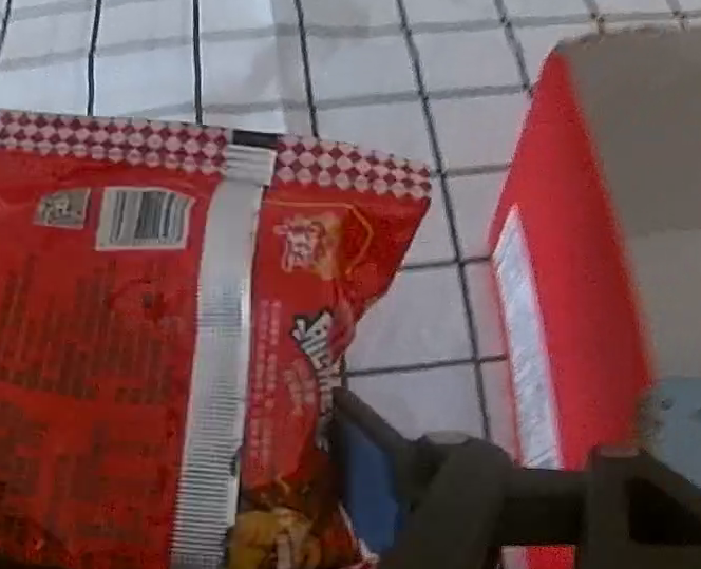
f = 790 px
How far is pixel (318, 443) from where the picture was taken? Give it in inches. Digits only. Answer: 5.0
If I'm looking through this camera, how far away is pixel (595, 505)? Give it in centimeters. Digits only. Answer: 8.3
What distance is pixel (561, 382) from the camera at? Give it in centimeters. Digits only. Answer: 21.4
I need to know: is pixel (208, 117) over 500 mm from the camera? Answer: no
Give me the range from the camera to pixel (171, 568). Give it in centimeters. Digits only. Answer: 11.5
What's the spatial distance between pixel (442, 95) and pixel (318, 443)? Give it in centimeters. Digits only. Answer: 22.7
